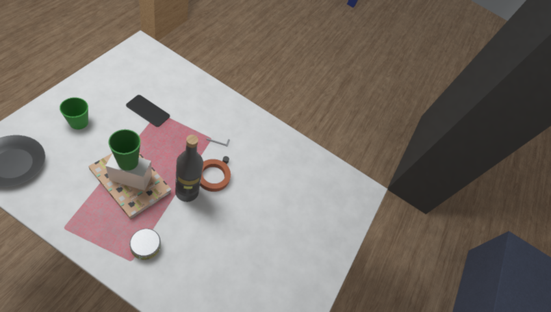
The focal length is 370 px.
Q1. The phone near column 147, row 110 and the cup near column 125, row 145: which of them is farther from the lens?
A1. The phone, by depth.

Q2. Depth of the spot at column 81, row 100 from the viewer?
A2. The camera is 1.22 m from the spot at column 81, row 100.

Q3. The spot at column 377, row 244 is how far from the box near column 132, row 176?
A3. roughly 1.74 m

